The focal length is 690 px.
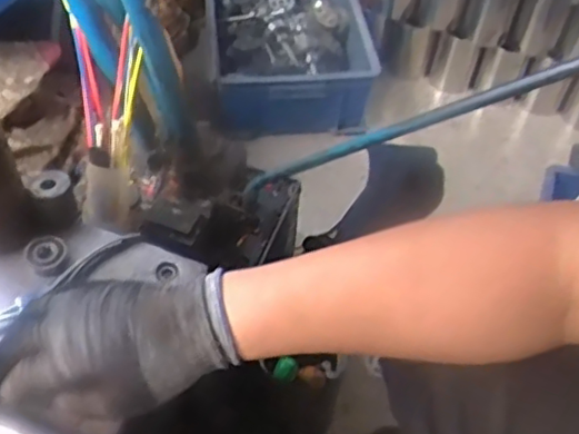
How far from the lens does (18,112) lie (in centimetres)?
77.0

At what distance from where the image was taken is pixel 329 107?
1226mm

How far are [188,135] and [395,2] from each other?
76.6cm

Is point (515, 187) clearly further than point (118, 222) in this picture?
Yes

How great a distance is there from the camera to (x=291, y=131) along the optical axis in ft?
4.10

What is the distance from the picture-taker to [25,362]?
0.46m

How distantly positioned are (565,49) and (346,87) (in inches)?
15.67

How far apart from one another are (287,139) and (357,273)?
82.1cm

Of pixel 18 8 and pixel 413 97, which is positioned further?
pixel 413 97

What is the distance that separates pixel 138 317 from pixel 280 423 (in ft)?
1.51

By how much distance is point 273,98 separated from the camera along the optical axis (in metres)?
1.21

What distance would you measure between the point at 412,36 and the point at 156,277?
90.5 cm

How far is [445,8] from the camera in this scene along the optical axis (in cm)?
126.0

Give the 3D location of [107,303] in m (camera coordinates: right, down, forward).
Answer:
(-0.125, 0.059, 0.469)

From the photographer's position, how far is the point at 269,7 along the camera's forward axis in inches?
53.23

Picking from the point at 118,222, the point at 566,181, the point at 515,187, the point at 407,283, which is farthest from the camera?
the point at 515,187

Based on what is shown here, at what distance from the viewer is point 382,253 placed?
1.515 feet

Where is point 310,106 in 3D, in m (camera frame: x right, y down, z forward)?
(0.037, -0.195, 1.229)

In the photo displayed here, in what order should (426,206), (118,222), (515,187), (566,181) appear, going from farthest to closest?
1. (515,187)
2. (566,181)
3. (426,206)
4. (118,222)

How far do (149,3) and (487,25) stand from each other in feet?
2.83

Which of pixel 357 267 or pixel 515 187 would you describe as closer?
pixel 357 267

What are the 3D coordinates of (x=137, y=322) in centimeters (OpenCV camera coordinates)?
(-10.2, 7.0, 45.8)

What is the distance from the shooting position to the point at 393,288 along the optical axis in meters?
0.45
